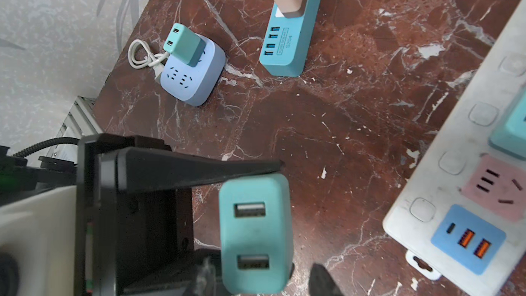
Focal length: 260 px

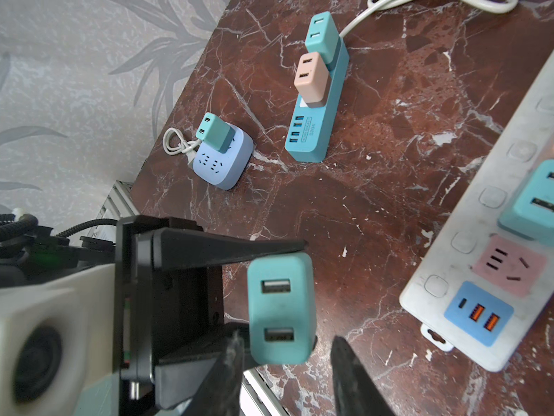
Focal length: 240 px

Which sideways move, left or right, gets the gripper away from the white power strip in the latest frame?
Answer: left
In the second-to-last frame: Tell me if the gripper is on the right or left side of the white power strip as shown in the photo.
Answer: left
